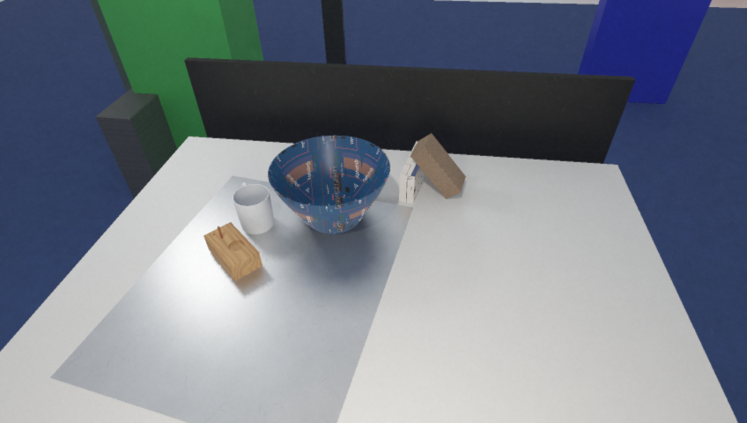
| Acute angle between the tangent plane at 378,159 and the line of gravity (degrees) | 21 deg |
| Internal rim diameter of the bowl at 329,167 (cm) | 23.1 centimeters |
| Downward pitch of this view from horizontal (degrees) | 41 deg |
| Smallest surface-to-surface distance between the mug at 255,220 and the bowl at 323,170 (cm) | 2.1 centimeters |
